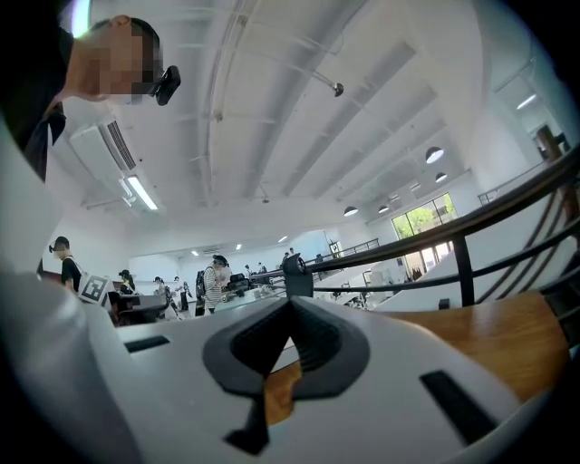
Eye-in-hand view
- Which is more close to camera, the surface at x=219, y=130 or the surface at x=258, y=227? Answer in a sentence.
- It's the surface at x=219, y=130.
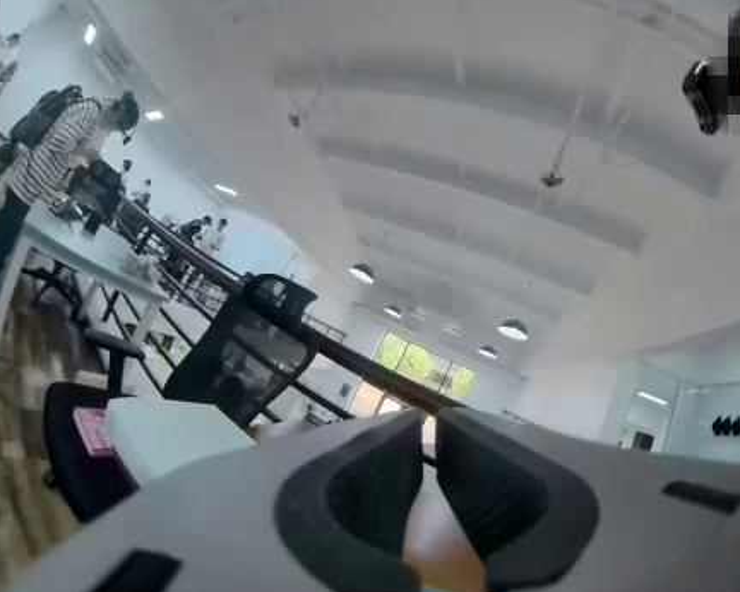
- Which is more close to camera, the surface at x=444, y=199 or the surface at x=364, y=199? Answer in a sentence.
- It's the surface at x=444, y=199.
